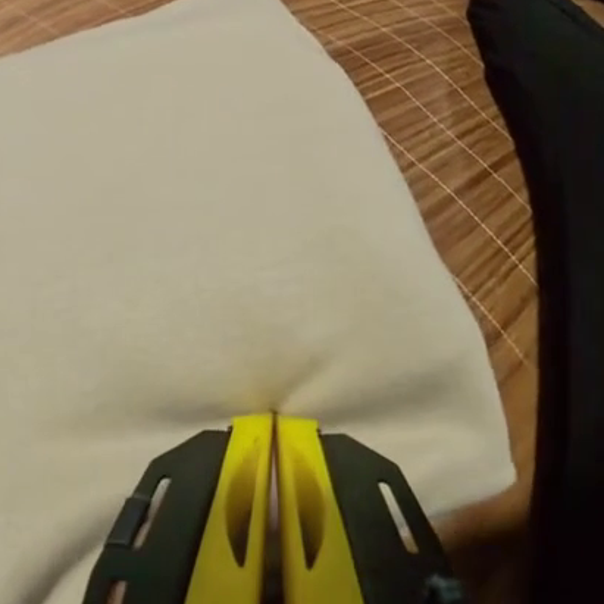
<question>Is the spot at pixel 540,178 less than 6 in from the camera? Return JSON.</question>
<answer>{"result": false}</answer>
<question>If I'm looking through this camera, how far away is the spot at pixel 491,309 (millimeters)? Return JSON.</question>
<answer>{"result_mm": 312}</answer>
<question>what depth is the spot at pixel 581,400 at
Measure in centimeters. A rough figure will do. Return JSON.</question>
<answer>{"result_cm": 24}</answer>
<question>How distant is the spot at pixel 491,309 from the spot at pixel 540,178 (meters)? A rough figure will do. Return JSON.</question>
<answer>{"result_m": 0.16}</answer>
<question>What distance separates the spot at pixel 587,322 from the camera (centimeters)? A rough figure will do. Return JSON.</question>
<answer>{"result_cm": 26}</answer>
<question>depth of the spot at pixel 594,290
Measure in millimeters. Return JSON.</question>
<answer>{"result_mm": 266}</answer>
